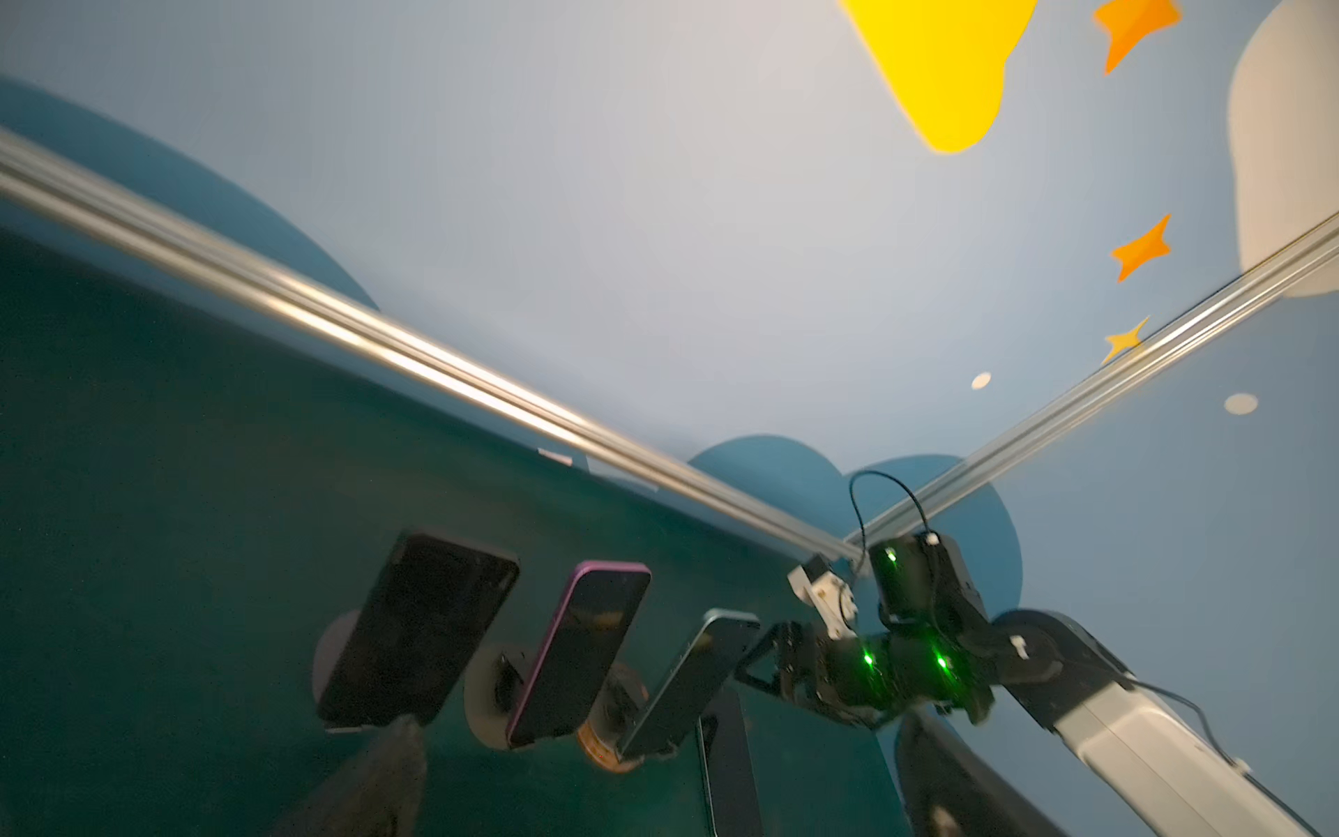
Roughly how long would you say the phone seen at (607, 588) is, in m?
0.142 metres

